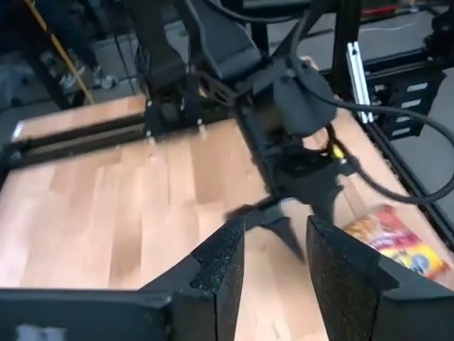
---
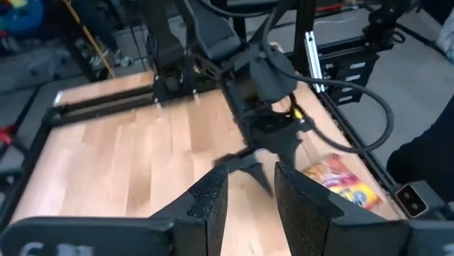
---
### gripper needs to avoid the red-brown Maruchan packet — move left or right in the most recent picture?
Left.

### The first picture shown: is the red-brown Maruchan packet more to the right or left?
Right.

